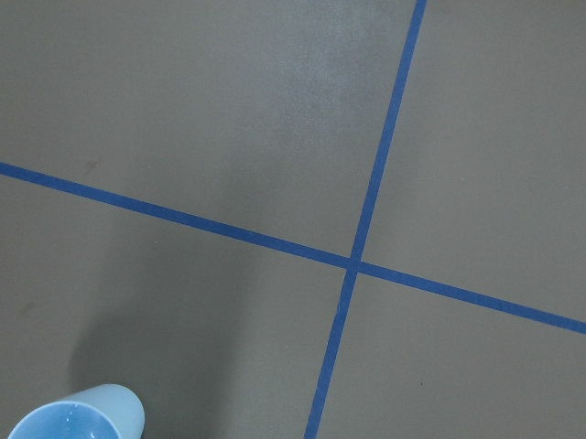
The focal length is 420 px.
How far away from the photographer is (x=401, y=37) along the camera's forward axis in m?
0.405

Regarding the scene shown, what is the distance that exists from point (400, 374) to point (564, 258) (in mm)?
189

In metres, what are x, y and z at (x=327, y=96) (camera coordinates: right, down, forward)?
(0.032, -0.113, 0.393)

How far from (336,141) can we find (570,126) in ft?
0.758

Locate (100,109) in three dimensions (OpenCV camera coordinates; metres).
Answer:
(-0.171, -0.097, 0.375)

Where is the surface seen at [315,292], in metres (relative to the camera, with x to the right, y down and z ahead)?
(0.019, 0.065, 0.371)

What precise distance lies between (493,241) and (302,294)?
0.182 m

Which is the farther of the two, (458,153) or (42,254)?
(458,153)

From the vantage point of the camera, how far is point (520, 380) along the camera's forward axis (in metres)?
0.375

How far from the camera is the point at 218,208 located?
0.373 metres

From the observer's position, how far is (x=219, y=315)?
362mm

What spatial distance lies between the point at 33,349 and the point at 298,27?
0.366 m

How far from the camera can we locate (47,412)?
282 mm

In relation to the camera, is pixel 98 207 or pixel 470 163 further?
pixel 470 163

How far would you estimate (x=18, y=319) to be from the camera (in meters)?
0.349

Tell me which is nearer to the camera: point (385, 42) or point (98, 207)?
point (98, 207)

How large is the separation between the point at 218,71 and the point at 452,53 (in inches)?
8.86

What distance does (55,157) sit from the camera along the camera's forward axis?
367mm

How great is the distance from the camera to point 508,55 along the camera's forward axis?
1.351 feet

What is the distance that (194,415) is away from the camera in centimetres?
35.1

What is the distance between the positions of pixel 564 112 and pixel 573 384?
256 millimetres
